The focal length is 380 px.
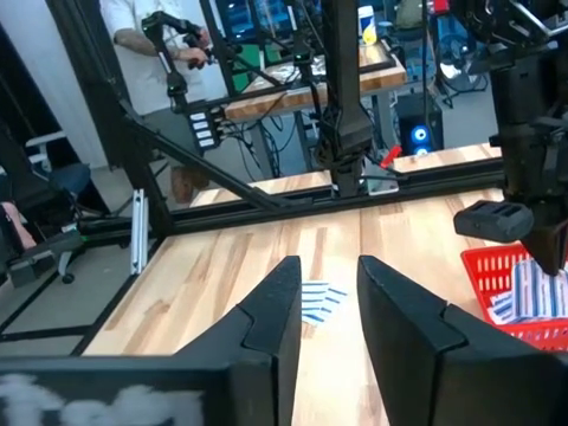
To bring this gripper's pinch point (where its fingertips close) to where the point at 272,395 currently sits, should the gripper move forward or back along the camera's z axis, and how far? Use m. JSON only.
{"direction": "back", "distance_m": 0.051}

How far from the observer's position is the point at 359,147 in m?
0.609

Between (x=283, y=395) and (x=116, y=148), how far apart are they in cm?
68.8

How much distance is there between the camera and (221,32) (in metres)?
1.712

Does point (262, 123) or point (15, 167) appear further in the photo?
point (262, 123)

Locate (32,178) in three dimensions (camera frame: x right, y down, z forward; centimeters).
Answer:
(-46.0, -6.4, 71.9)

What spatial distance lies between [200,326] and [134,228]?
279 mm

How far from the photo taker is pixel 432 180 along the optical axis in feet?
2.185

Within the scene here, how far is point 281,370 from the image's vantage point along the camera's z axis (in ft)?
0.212

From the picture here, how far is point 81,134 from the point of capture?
3384 millimetres

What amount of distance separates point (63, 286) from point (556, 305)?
2.735 meters

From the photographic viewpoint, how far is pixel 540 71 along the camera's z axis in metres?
0.282

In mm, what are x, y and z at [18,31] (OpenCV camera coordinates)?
(-2041, -1398, 3009)

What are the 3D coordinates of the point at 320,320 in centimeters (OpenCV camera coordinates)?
(4.4, 12.8, 46.2)

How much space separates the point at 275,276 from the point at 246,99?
71.52 inches

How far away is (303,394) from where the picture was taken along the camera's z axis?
382 mm

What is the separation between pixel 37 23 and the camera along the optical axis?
2.998 meters

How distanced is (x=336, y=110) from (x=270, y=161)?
1348 millimetres

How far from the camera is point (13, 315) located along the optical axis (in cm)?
236.1

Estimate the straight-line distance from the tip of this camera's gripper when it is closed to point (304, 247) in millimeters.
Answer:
500

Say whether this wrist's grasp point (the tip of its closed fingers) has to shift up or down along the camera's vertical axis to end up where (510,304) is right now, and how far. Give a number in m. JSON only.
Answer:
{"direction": "down", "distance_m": 0.074}

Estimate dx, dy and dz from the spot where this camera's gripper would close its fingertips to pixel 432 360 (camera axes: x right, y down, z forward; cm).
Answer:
(0.9, 0.6, -4.8)

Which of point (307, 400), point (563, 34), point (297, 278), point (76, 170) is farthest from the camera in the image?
point (76, 170)

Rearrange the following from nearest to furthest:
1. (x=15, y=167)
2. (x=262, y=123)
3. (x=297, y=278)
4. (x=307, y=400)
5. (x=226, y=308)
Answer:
(x=297, y=278) → (x=307, y=400) → (x=226, y=308) → (x=15, y=167) → (x=262, y=123)

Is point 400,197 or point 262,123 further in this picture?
point 262,123

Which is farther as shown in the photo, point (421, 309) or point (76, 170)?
point (76, 170)

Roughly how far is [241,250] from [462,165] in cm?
41.6
